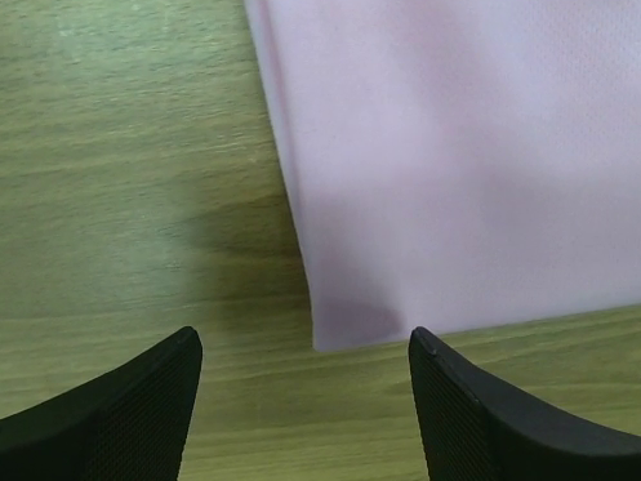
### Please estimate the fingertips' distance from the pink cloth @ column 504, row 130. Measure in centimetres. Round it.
roughly 8 cm

